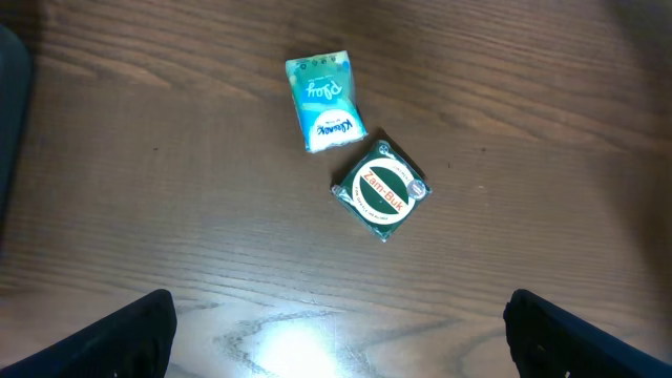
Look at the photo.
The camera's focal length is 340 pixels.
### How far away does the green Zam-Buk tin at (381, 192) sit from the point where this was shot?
0.290 metres

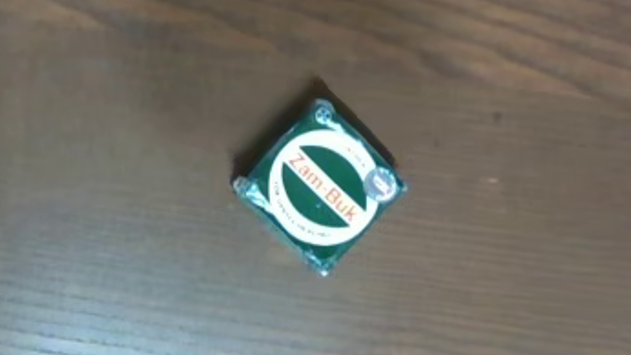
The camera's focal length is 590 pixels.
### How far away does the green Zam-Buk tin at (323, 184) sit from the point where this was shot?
0.290 metres

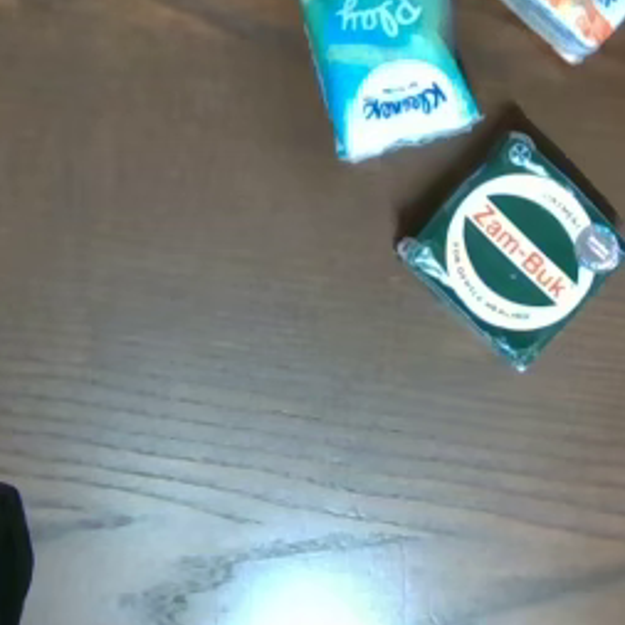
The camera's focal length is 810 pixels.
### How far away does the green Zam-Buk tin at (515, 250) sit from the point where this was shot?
0.290 metres

